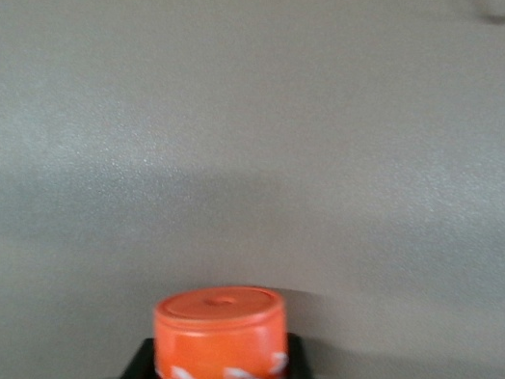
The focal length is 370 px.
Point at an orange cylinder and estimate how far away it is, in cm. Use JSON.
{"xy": [221, 336], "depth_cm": 11.6}
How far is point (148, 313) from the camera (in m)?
0.159
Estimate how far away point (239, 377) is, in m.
0.117
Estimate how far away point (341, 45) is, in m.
0.144
